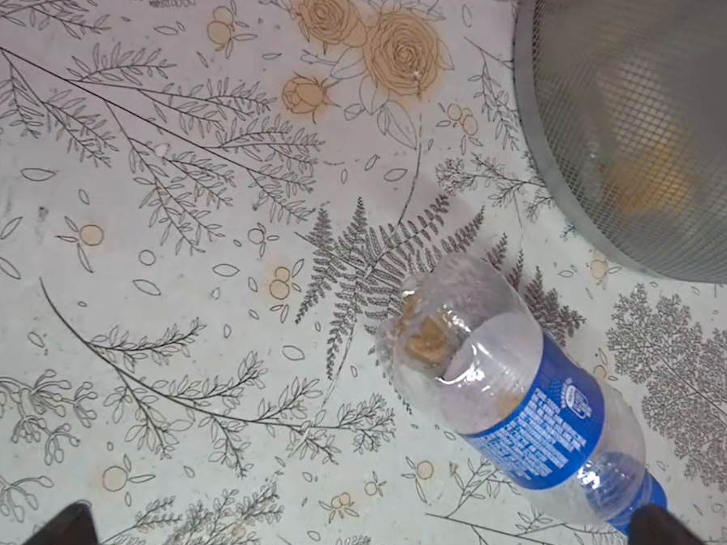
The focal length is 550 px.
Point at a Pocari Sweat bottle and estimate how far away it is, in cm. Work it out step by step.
Location: (478, 366)
Endpoints: (480, 452), (571, 362)
Span in the image = sqrt((571 - 480)**2 + (452 - 362)**2) = 128 px
Actual span ~ 5.0 cm
Depth = focal length * actual span / span in the image = 550 * 5.0 / 128 = 21.5 cm
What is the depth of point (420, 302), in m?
0.242
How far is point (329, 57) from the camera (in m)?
0.259
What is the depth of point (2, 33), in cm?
21.3
